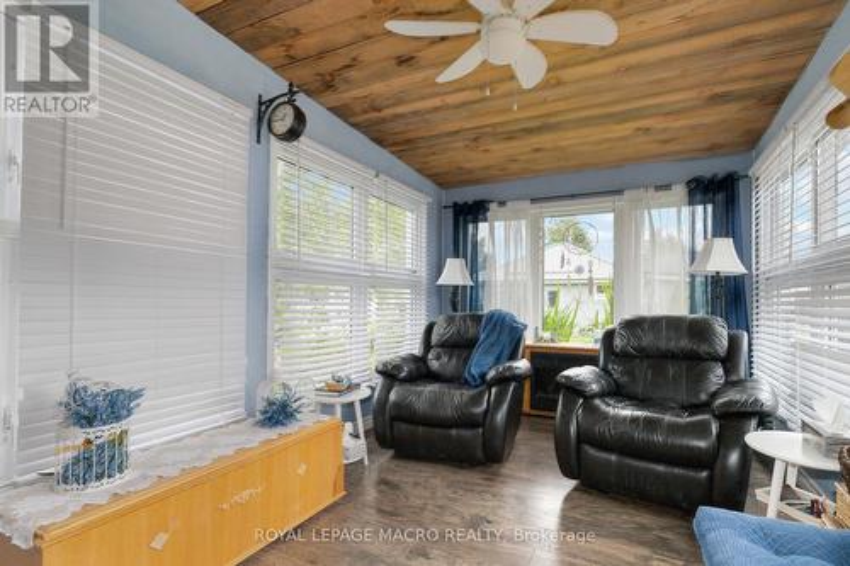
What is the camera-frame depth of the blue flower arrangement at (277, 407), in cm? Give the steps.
Opposite edges: (259, 405), (305, 404)
Actual size across the view ≈ 22.9 cm
Apparent size = √((305 − 259)² + (405 − 404)²) = 46 px
Focal length ≈ 450 px
Depth = focal length × actual size / apparent size = 450 × 22.9 / 46 = 224.0 cm
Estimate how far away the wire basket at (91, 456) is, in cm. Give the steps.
Opposite edges: (56, 456), (130, 456)
Actual size across the view ≈ 24.4 cm
Apparent size = 130 − 56 = 74 px
Depth = focal length × actual size / apparent size = 450 × 24.4 / 74 = 148.4 cm
